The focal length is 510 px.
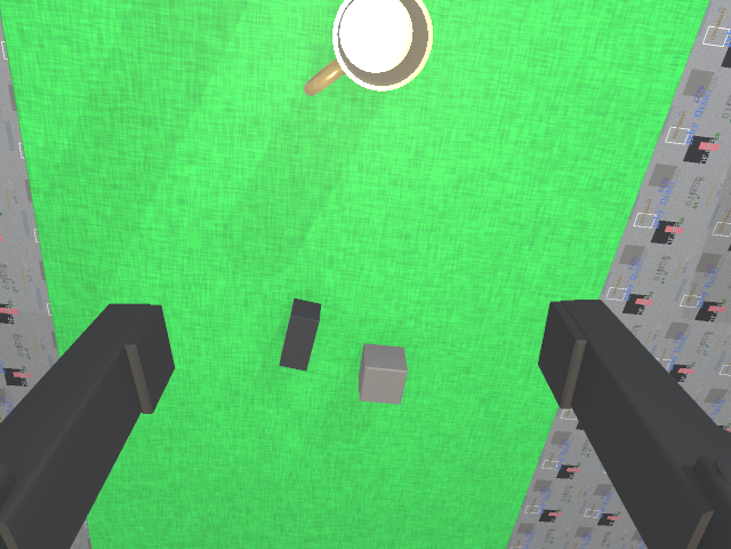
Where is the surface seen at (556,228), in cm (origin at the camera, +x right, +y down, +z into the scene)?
(19.4, -4.7, 52.1)

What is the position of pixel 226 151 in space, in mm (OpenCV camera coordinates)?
(-129, -114, 478)

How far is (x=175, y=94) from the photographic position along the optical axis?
1.492 feet

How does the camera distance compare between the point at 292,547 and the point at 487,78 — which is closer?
the point at 487,78

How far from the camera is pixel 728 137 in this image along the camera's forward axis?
1.184 m

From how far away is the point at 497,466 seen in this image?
66.9 centimetres

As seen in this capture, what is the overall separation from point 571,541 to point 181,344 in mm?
1768

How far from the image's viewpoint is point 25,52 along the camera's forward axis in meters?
0.436

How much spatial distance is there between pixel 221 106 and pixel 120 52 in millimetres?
91

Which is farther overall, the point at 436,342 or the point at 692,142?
the point at 692,142

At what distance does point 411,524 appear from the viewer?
71.5cm

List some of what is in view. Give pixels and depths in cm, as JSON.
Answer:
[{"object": "mug", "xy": [377, 45], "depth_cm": 43.7}, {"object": "block", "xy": [300, 334], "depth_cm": 52.8}, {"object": "cube", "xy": [382, 374], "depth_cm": 54.1}]

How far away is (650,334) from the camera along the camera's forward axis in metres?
1.423

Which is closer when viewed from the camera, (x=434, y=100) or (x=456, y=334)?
(x=434, y=100)

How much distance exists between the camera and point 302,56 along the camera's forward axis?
1.456 ft

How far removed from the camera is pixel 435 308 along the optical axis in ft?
1.837

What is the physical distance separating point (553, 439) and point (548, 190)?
4.265 feet

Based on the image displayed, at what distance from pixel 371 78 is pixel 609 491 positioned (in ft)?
5.753
